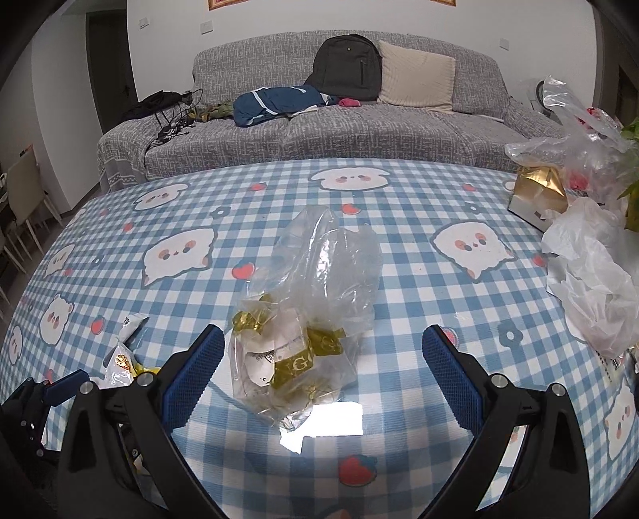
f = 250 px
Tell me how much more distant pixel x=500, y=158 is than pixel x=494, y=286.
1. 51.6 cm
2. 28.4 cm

1

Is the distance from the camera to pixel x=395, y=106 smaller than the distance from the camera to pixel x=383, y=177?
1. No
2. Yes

1

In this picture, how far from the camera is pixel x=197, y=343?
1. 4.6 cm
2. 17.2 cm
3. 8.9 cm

3

